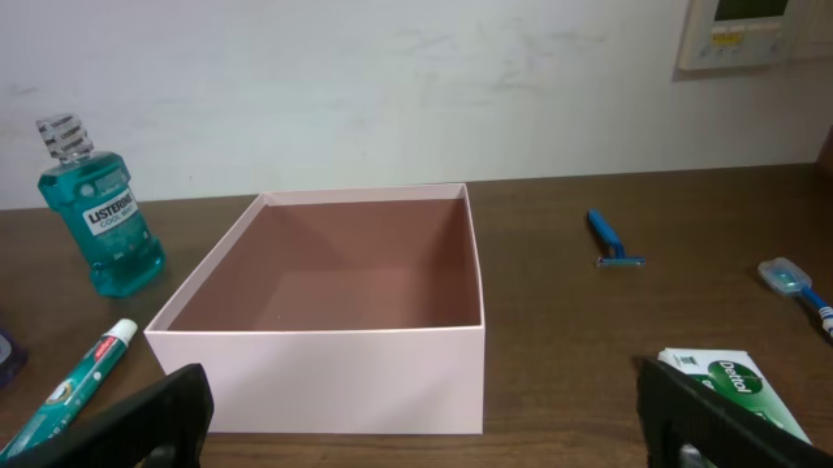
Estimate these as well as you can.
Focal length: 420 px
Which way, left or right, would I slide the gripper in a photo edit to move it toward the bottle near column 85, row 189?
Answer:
Left
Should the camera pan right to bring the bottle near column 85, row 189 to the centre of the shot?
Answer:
No
